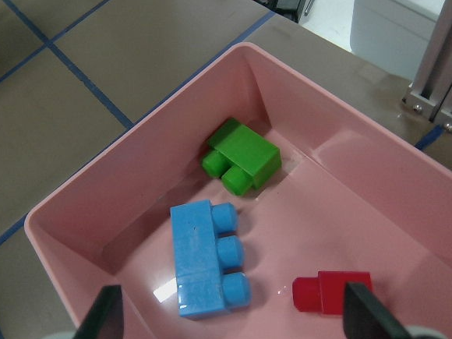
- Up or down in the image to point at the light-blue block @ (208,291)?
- down
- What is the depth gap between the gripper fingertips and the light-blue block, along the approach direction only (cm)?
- 12.8 cm
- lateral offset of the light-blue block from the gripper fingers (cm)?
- left: 0.9 cm
